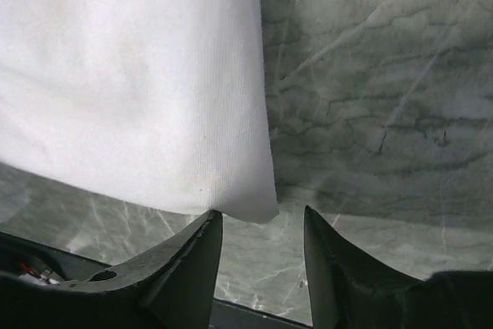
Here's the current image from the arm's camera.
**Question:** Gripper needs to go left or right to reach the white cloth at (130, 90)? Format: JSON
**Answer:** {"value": "left"}

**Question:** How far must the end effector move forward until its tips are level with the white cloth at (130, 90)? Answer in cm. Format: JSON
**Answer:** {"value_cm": 0.8}

